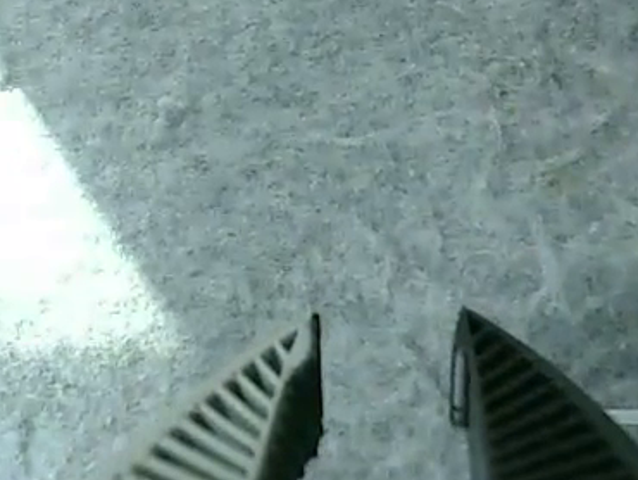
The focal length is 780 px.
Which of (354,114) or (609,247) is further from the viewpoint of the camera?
(354,114)

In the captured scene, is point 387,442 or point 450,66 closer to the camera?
point 387,442

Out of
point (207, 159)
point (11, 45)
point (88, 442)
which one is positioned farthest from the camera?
point (11, 45)

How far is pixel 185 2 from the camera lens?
28.4 cm

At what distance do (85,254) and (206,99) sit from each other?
62 millimetres

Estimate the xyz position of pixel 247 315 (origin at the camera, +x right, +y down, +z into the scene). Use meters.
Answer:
(-0.019, 0.020, 0.217)

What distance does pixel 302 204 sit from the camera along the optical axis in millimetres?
228

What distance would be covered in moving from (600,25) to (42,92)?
0.190 m

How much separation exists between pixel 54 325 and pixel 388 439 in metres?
0.105

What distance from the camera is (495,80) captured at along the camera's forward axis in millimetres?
227

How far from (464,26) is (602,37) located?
1.69 inches

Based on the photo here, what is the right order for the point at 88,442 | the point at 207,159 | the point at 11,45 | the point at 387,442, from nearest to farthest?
1. the point at 387,442
2. the point at 88,442
3. the point at 207,159
4. the point at 11,45

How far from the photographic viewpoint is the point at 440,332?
0.197 meters

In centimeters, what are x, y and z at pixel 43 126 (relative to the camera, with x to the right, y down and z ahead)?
(-9.2, -3.8, 27.4)

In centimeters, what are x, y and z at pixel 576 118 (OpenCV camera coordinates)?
(7.3, -3.4, 21.3)

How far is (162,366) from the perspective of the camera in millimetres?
218

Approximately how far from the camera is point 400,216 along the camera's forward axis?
0.216 meters

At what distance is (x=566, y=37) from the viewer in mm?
227

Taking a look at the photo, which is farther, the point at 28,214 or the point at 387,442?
the point at 28,214

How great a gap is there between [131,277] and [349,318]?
0.223 feet

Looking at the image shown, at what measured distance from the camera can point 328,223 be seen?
22.2 centimetres

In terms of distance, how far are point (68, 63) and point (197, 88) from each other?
0.056 metres

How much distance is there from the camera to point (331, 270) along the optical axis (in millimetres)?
215
